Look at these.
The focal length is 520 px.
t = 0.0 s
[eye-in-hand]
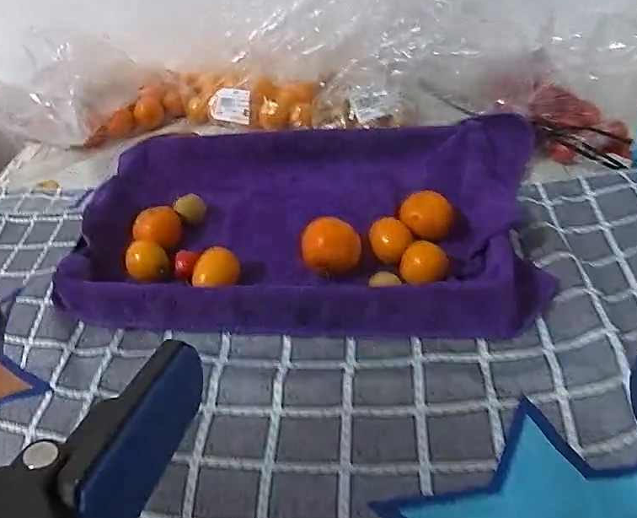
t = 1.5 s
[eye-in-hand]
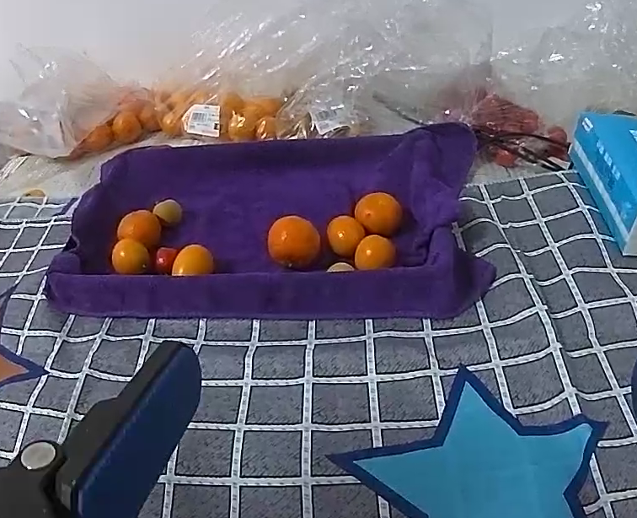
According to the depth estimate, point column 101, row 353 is 37.2 cm from the camera.
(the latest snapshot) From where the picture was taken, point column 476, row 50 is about 46.0 cm away.
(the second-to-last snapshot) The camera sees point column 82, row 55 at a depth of 48.5 cm.
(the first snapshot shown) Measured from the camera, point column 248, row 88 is 56.0 cm away.
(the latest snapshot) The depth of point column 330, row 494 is 27.7 cm.
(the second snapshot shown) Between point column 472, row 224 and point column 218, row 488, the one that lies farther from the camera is point column 472, row 224.
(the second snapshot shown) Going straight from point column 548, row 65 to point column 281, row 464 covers 52.0 cm.
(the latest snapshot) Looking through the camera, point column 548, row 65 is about 54.1 cm away.
